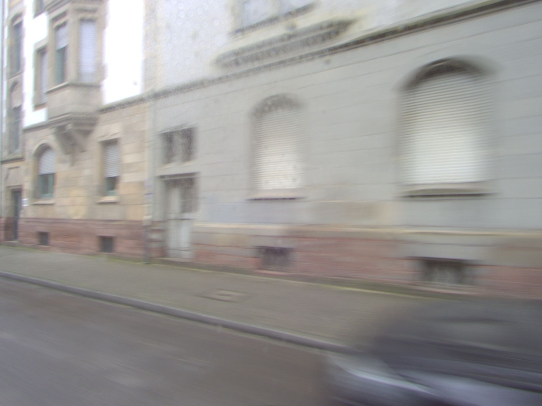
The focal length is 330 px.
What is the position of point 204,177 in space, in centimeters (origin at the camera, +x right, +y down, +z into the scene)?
(-172, -62, 851)

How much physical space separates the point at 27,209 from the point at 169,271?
904 cm

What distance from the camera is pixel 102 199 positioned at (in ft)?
35.8

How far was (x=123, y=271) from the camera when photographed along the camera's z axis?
27.7 feet

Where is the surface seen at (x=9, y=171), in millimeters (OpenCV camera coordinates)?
(-11414, -1322, 14431)

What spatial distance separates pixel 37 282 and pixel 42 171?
24.1 ft

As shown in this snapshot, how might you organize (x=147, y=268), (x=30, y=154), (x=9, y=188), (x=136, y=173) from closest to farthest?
(x=147, y=268)
(x=136, y=173)
(x=30, y=154)
(x=9, y=188)

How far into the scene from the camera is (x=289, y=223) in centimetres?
718

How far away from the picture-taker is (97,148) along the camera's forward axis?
1100 cm

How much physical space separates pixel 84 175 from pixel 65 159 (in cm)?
135

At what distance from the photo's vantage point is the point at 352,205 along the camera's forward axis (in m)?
6.49

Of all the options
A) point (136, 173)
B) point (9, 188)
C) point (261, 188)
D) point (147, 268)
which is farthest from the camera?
point (9, 188)

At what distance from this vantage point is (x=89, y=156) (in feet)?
36.9

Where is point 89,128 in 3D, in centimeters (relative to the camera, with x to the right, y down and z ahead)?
(-606, -239, 1109)

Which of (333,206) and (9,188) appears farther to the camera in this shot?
(9,188)

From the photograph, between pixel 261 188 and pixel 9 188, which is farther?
pixel 9 188

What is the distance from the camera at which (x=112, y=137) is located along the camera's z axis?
10.6 meters

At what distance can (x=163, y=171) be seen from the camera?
30.6ft

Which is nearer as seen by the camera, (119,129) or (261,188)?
(261,188)

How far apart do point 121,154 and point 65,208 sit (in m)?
3.64

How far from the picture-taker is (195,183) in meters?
9.12

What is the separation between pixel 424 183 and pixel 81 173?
10.8 m

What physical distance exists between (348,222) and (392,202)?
2.98ft
